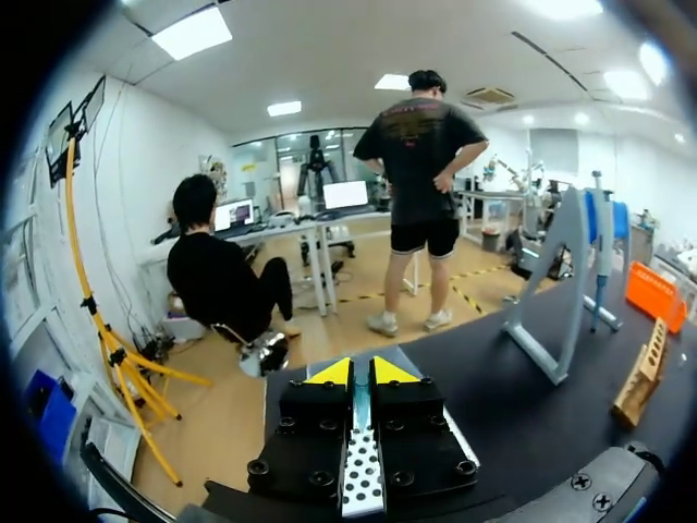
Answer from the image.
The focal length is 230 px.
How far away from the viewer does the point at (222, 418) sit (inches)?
36.4
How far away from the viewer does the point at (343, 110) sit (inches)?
165.8
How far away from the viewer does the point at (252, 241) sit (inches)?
56.0
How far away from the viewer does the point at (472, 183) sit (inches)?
171.8
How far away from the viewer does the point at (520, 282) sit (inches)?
78.8
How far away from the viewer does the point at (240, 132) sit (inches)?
168.7
